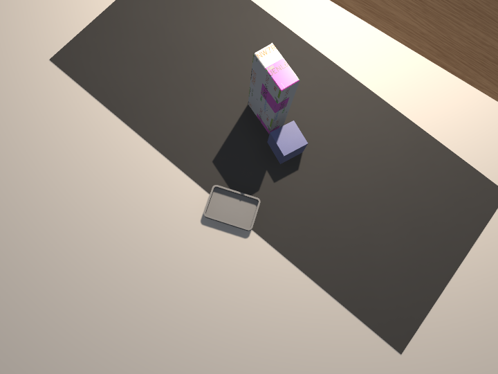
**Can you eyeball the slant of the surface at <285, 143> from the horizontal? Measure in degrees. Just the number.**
0

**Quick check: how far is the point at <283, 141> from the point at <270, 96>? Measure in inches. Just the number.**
3

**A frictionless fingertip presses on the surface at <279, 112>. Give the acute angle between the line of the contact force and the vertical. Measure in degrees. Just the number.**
90

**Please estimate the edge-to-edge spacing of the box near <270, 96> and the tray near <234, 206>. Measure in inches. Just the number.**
4

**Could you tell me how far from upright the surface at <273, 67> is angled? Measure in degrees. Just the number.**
90

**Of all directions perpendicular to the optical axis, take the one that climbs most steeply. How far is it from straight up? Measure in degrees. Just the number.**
77

